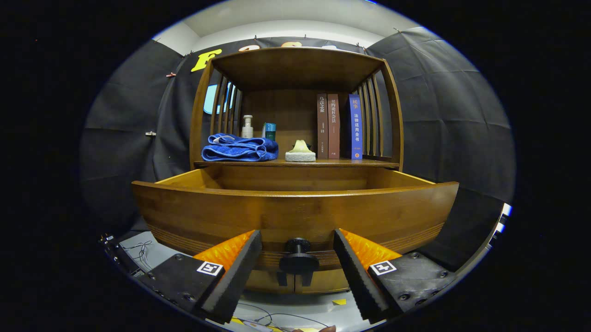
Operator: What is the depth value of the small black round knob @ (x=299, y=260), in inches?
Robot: 4.3in
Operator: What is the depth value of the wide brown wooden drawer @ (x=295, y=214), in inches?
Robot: 5.6in
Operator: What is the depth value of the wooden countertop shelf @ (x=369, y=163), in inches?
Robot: 13.2in
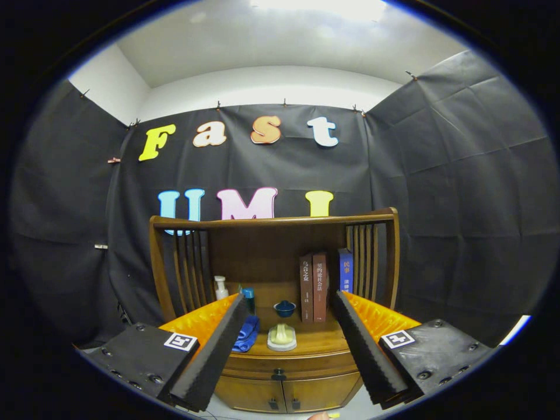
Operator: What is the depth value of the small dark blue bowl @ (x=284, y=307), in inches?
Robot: 22.7in
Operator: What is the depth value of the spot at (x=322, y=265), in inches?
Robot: 20.9in
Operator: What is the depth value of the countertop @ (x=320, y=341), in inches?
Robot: 15.7in
